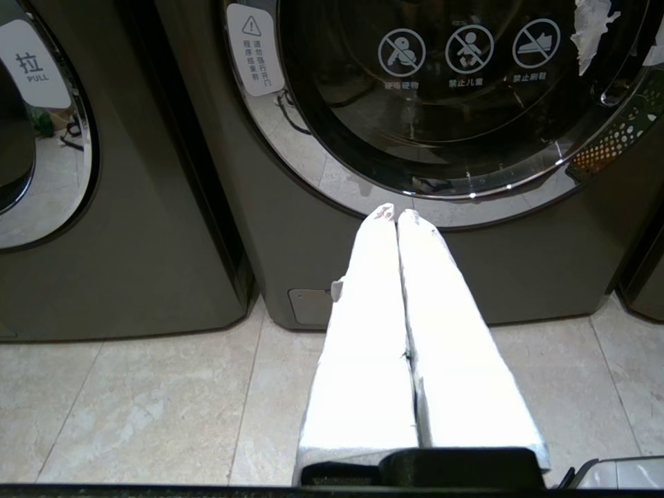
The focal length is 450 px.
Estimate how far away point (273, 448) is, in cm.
77.5
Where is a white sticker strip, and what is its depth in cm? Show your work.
Location: (251, 23)
Edges: (232, 52), (275, 44)
Size in pixels = sqrt((275 - 232)^2 + (52 - 44)^2) = 44 px
True size: about 4.7 cm
Depth = focal length * true size / size in pixels = 450 * 4.7 / 44 = 48.1 cm
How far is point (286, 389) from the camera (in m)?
0.846
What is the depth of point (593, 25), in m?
0.474
